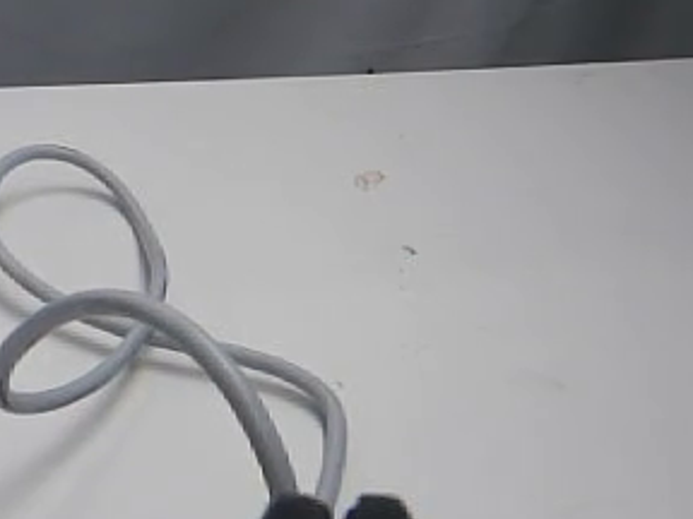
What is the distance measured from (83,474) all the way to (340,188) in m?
0.221

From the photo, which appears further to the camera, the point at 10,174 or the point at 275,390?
the point at 10,174

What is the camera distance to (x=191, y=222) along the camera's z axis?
543 millimetres

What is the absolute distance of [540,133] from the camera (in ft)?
2.036

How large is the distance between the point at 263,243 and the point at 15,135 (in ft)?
0.586

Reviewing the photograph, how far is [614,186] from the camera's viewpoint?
0.569 m

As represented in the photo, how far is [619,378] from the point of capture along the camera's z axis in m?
0.443

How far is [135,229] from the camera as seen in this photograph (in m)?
0.536

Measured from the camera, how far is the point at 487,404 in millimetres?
429

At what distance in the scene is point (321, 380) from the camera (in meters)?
0.440

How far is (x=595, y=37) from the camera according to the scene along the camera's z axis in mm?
1012

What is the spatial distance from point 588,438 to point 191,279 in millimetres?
182

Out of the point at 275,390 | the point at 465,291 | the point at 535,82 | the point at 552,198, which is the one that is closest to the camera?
the point at 275,390

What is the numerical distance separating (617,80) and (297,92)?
0.180m

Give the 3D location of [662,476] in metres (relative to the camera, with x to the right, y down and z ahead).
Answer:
(0.106, 0.073, 0.397)

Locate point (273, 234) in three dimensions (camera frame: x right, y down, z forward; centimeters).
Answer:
(-3.3, -1.1, 53.5)

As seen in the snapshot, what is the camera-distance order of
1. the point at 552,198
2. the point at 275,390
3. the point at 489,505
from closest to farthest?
the point at 489,505
the point at 275,390
the point at 552,198

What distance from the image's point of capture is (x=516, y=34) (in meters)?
1.006

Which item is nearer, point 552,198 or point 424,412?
point 424,412

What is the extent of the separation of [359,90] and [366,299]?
0.214 metres

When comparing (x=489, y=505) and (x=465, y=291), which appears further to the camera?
(x=465, y=291)

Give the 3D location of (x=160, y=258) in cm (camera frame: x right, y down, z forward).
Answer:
(-8.1, -0.1, 51.1)

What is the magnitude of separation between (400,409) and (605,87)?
30.9cm
